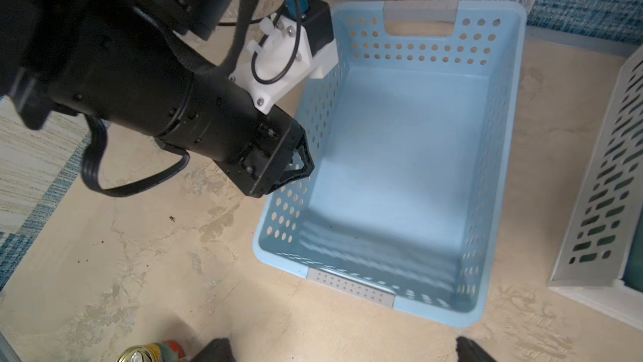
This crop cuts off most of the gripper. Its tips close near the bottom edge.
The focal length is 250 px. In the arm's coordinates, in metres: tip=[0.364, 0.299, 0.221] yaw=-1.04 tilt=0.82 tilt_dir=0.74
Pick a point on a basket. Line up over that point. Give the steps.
Basket: pixel (384, 228)
Spot straight below the gripper: (381, 324)
Gap right in the picture ≈ 0.008 m
Gap up in the picture ≈ 0.102 m
Picture right, in the arm's axes = (cos(yaw), sin(yaw)) = (cos(-1.04), sin(-1.04)) = (0.506, -0.862)
Picture up, in the arm's axes = (-sin(yaw), cos(yaw)) = (0.862, 0.506)
Move = gap right · picture right + gap up · picture up = 0.008 · (0.506, -0.862) + 0.102 · (0.862, 0.506) = (0.092, 0.045) m
Goal = tip + move = (0.364, 0.299) + (0.092, 0.045) = (0.456, 0.344) m
Length of the move = √(0.092² + 0.045²) = 0.102 m
Lined up to begin with (within 0.02 m)? 0.102 ≥ 0.02, so no
